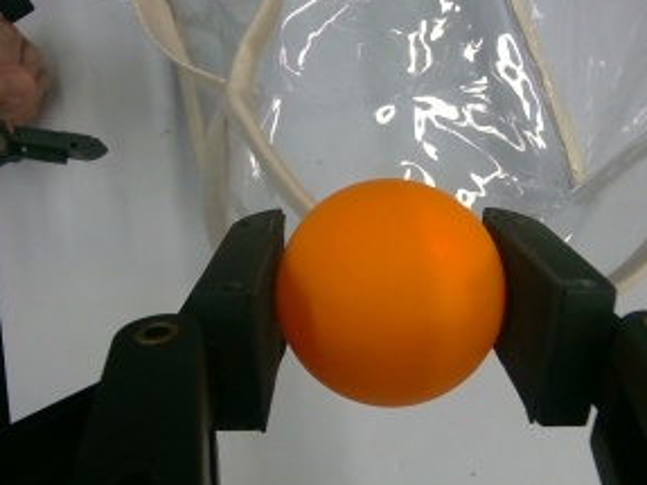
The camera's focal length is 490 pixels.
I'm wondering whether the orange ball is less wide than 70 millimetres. Yes
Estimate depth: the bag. About 335 millimetres
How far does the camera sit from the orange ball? About 84 millimetres
